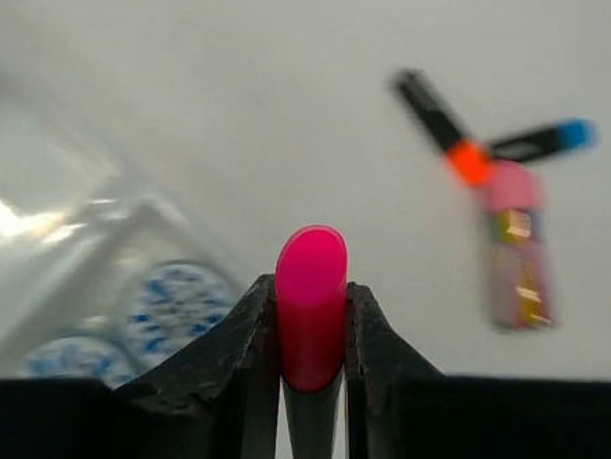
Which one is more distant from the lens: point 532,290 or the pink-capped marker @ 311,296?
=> Of the two, point 532,290 and the pink-capped marker @ 311,296, the farther is point 532,290.
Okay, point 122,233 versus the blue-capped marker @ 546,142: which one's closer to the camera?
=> Checking point 122,233 against the blue-capped marker @ 546,142, the one with less depth is point 122,233.
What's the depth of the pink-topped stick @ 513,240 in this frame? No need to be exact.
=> The image puts the pink-topped stick @ 513,240 at a depth of 41 centimetres.
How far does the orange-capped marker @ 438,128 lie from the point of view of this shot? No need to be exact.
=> Relative to the camera, the orange-capped marker @ 438,128 sits at a depth of 43 centimetres.
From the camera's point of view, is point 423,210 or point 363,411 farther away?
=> Between point 363,411 and point 423,210, the greater distance from the camera belongs to point 423,210.
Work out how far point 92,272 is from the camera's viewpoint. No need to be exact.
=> Seen from the camera, point 92,272 lies at a depth of 29 centimetres.
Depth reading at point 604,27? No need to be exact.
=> Point 604,27 is at a depth of 50 centimetres.
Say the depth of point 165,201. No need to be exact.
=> The camera sees point 165,201 at a depth of 30 centimetres.
